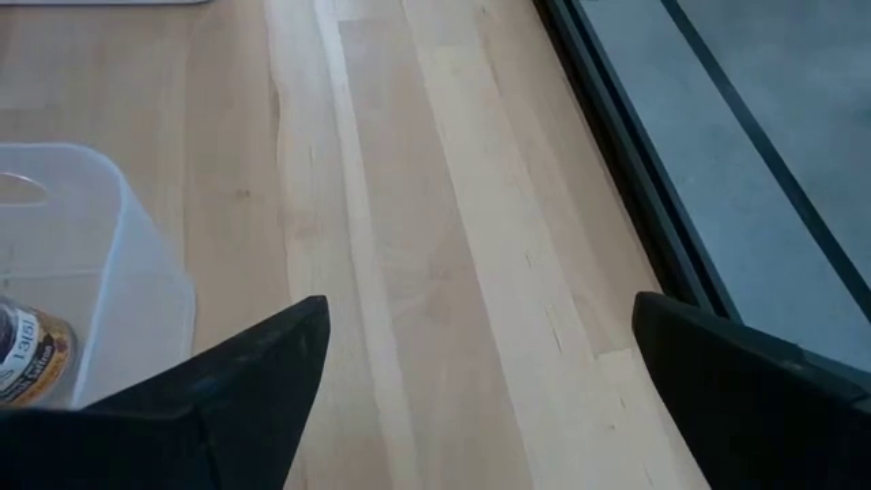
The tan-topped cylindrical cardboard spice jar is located 17.3 cm from the end effector's fingertips.
